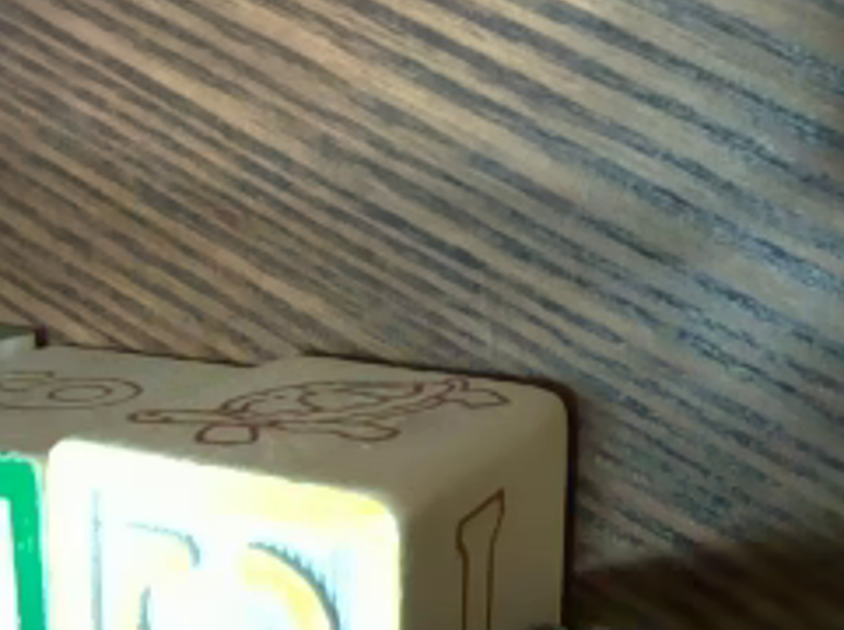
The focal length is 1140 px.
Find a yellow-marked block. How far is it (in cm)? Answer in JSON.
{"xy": [306, 533], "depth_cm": 7.8}
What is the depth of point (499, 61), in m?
0.102
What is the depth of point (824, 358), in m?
0.096
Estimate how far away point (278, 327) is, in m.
0.113
